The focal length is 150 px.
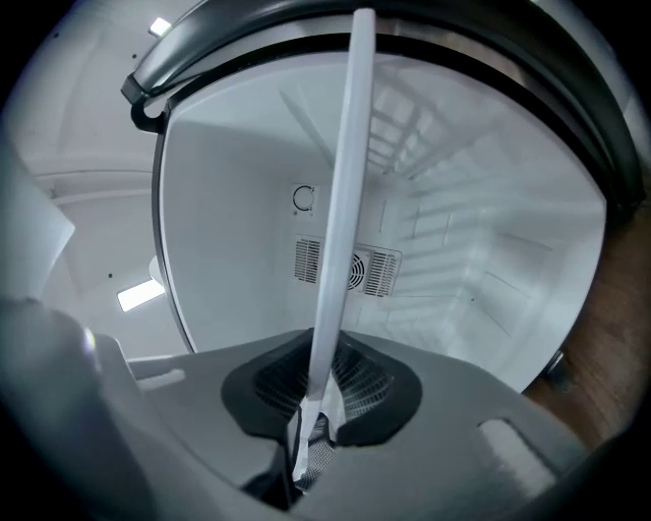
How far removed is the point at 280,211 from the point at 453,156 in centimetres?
25.6

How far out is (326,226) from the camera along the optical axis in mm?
265

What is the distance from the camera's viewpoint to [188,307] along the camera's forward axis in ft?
0.419

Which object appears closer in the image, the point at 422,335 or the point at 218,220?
the point at 218,220

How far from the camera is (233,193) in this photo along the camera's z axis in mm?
156

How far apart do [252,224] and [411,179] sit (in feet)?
0.808

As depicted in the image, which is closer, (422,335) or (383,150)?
(383,150)

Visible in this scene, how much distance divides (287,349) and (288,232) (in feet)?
0.760

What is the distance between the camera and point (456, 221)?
211 mm

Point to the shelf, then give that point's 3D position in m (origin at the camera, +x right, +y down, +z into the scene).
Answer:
(342, 204), at (0.007, -0.021, 0.061)

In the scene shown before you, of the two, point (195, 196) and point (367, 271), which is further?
point (367, 271)

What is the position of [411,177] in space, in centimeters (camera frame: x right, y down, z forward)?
(12.6, -11.4, 19.4)

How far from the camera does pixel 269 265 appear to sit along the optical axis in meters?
0.269

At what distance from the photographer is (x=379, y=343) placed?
82 millimetres

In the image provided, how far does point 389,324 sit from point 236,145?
376mm

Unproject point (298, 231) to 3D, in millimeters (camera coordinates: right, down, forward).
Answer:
(-50, -44, 278)

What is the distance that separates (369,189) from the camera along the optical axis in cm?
23.0

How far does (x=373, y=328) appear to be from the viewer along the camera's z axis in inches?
11.70
